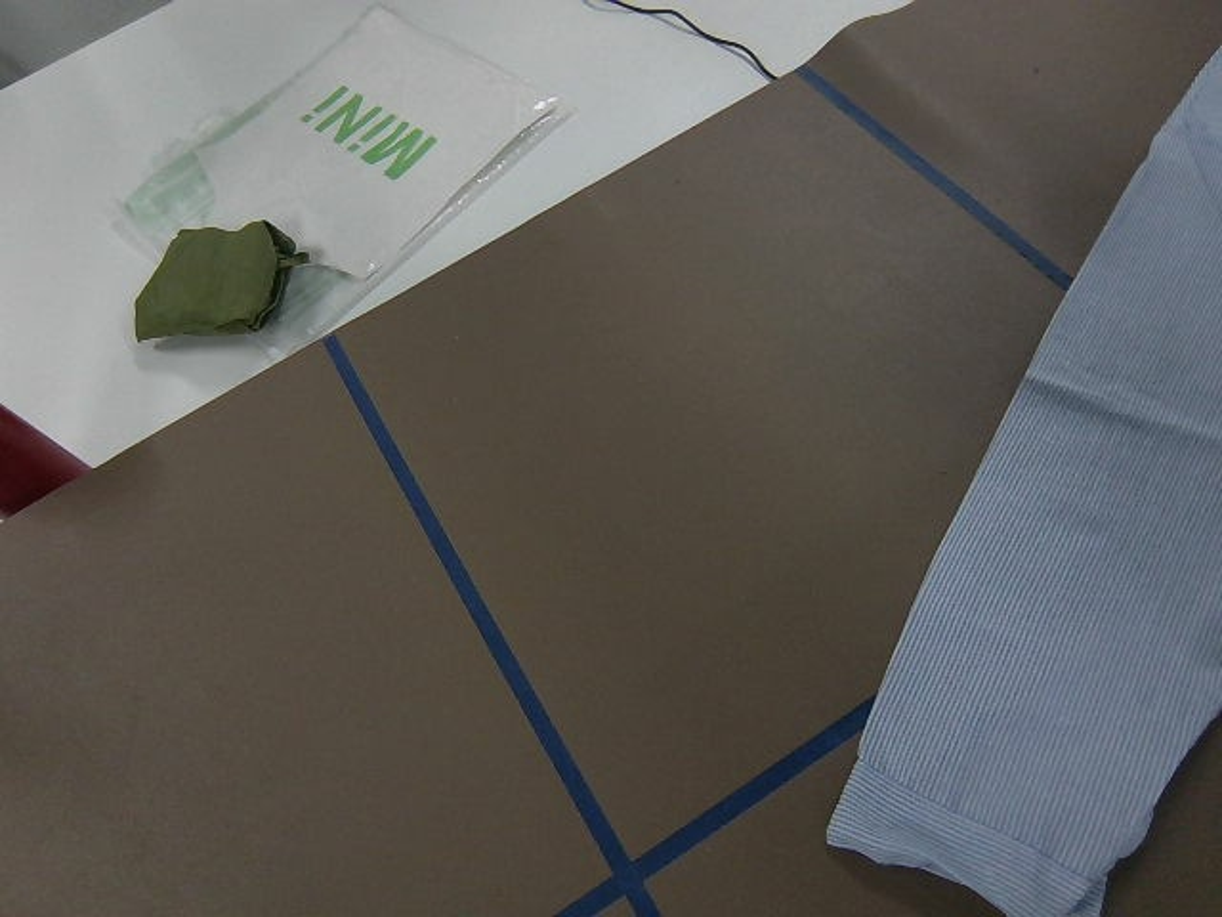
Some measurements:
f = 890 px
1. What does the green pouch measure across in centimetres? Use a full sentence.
The span of the green pouch from edge to edge is 12.5 centimetres.
